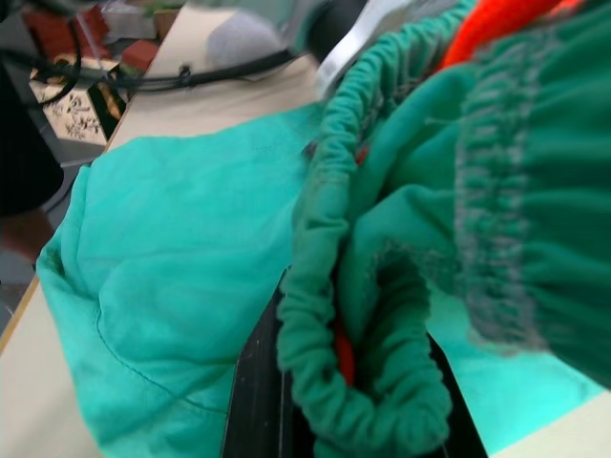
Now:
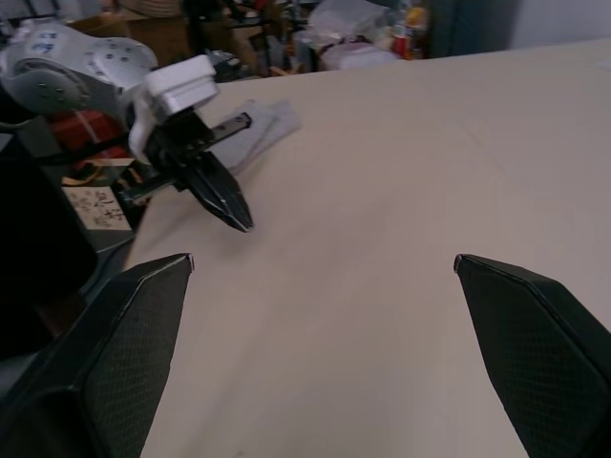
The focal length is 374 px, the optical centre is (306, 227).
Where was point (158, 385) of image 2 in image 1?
on the gripper
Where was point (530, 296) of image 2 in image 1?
on the gripper
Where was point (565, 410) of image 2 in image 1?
on the gripper
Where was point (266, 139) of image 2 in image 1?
hidden
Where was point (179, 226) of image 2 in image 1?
hidden
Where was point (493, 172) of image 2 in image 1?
out of view
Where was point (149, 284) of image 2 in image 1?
on the gripper
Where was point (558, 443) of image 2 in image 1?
on the gripper
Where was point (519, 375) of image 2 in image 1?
on the gripper
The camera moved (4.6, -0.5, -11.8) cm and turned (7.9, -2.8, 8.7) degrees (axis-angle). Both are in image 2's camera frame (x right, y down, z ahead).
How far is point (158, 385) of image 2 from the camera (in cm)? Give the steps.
Same point in image 1: it moves with the camera, so can't triangulate
Depth ≈ 7.8 cm
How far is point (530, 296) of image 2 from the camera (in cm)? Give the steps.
Same point in image 1: it moves with the camera, so can't triangulate
Depth ≈ 7.1 cm
